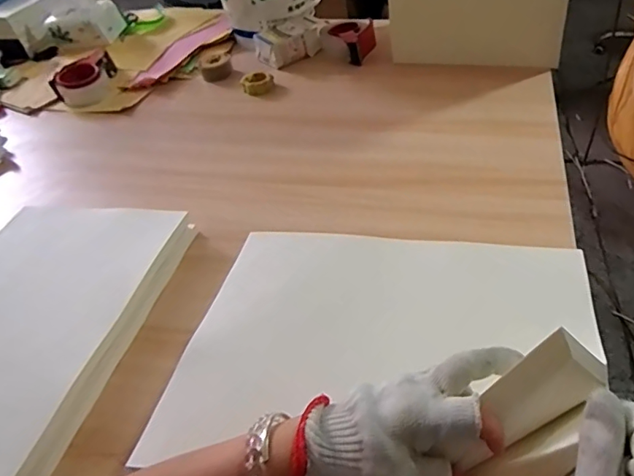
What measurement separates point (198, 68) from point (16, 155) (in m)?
0.389

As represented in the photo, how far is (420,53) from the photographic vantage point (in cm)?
105.6

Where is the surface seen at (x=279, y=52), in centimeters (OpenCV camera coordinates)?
(-7.9, -42.2, 111.6)

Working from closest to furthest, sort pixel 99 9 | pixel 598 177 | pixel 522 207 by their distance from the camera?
pixel 522 207
pixel 99 9
pixel 598 177

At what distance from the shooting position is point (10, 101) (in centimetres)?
119.2

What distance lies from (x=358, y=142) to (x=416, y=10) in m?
0.367

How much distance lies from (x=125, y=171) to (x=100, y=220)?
0.613 ft

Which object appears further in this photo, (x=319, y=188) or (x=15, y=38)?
(x=15, y=38)

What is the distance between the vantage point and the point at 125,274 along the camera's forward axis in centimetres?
73.4

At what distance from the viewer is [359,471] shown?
326 mm

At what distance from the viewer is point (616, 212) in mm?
1630

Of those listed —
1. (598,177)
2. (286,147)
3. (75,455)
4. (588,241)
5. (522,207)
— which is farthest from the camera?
(598,177)

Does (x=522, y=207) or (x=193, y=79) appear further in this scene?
(x=193, y=79)

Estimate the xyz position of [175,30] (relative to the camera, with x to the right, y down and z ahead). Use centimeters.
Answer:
(-34.7, -53.0, 129.7)

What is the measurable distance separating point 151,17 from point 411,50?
28.79 inches

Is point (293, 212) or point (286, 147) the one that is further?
point (286, 147)

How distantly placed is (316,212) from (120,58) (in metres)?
0.728

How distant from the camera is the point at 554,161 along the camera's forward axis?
0.745m

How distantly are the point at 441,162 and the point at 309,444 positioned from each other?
57.1 cm

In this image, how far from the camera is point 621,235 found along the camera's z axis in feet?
5.079

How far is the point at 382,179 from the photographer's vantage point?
794 mm

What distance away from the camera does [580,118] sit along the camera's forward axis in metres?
2.008

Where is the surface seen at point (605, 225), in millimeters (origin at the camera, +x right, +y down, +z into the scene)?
(1030, -41, 1587)
